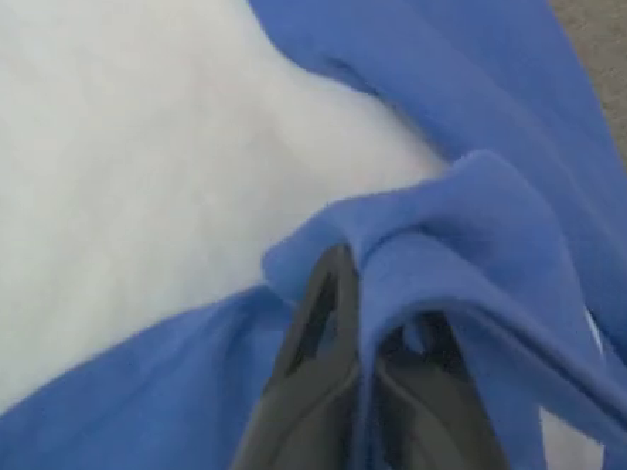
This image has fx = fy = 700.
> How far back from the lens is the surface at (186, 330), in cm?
approximately 17.1 cm
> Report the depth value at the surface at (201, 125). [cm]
approximately 18.7 cm
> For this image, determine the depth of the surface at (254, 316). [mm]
approximately 172 mm
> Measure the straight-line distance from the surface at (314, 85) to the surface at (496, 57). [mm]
approximately 70 mm
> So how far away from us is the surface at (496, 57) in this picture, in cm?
approximately 22.9 cm
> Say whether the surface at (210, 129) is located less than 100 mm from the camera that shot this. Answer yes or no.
no
